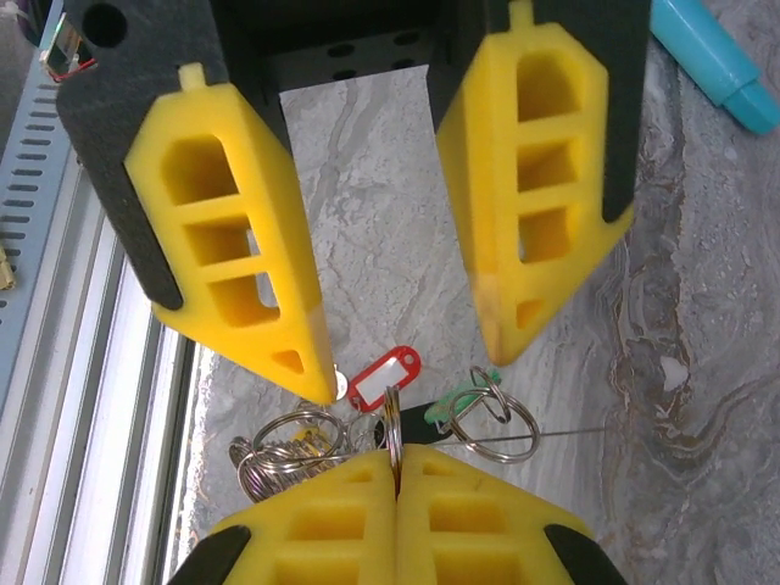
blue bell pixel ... not in frame
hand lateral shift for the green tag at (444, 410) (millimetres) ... right by 30
